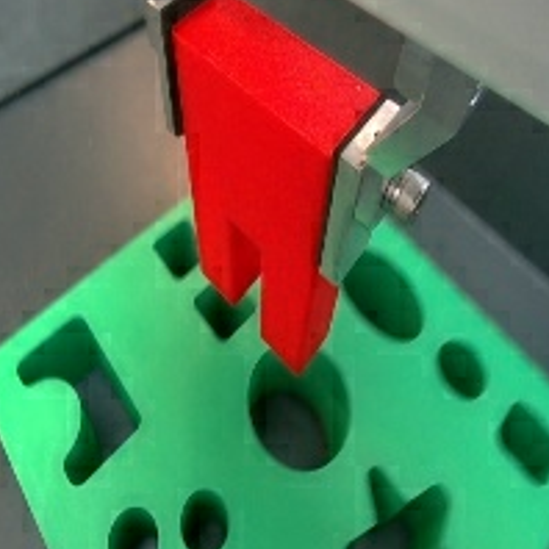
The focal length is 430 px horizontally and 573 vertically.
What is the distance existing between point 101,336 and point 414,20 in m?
0.198

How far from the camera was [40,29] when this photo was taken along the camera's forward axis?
1.211ft

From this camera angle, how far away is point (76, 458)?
20.2cm

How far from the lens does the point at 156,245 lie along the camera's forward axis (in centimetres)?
25.7

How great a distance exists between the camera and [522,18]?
0.063 meters

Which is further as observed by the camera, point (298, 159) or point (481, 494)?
point (481, 494)

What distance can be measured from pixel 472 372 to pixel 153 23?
21.8cm

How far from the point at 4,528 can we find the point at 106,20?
34.4cm

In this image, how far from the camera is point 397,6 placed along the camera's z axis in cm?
7.4

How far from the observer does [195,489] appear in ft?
0.644

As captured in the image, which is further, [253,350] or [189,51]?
[253,350]

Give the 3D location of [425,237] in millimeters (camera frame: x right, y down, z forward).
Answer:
(117, -22, 349)

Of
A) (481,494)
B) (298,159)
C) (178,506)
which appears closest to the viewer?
(298,159)

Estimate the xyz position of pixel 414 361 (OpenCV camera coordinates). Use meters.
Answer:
(0.075, 0.035, 0.241)

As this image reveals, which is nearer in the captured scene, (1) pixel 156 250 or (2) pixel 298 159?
(2) pixel 298 159

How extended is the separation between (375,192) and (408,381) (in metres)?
0.145

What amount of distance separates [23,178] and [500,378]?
1.129 ft

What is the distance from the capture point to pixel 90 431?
21.8 cm

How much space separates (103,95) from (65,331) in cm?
21.2

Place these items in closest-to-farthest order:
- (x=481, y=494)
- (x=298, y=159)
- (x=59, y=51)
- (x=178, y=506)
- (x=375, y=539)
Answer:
(x=298, y=159) < (x=178, y=506) < (x=481, y=494) < (x=375, y=539) < (x=59, y=51)

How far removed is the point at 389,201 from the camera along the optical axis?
11.4cm

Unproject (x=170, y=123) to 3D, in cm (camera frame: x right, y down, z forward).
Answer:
(-3.7, -4.0, 15.1)

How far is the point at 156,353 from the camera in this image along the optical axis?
0.732ft
